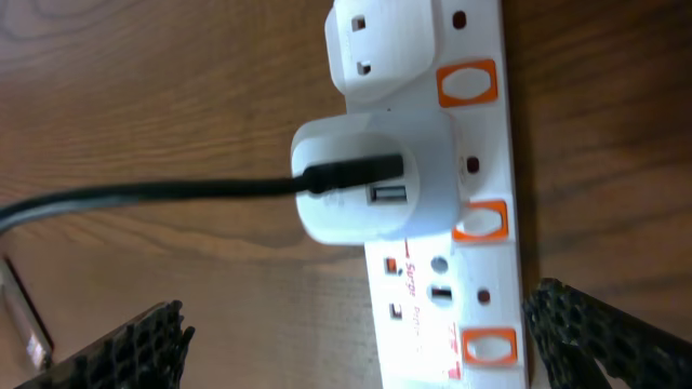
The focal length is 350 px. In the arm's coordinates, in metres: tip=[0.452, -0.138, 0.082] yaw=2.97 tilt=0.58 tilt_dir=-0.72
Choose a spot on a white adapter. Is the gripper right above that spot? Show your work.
White adapter: at (407, 206)
Going straight down, the gripper lands at: (418, 255)
Gap right in the image ≈ 0.006 m, after correcting for the viewing angle (in raw pixels, the point is left of the landing spot)
Gap up in the image ≈ 0.027 m
Image right, in the arm's axes = (cos(yaw), sin(yaw)) = (cos(2.97), sin(2.97)) = (-0.985, 0.171)
Image up, in the arm's axes = (-sin(yaw), cos(yaw)) = (-0.171, -0.985)
Move = gap right × image right + gap up × image up = 0.006 × (-0.985, 0.171) + 0.027 × (-0.171, -0.985) = (-0.011, -0.026) m
New position = tip + move = (0.452, -0.138) + (-0.011, -0.026) = (0.441, -0.164) m
Length of the move = √((-0.011)² + (-0.026)²) = 0.028 m
Lined up (within 0.02 m)? 0.028 ≥ 0.02, so no
